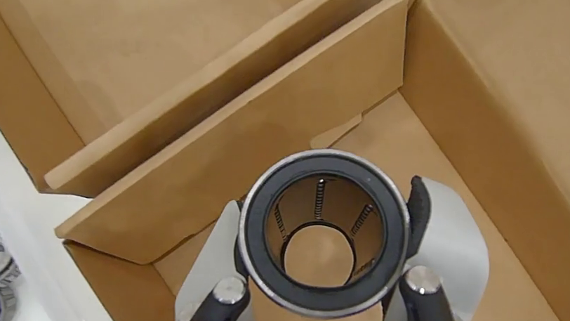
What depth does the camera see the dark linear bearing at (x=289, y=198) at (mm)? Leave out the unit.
110
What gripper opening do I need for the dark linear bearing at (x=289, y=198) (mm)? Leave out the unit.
49
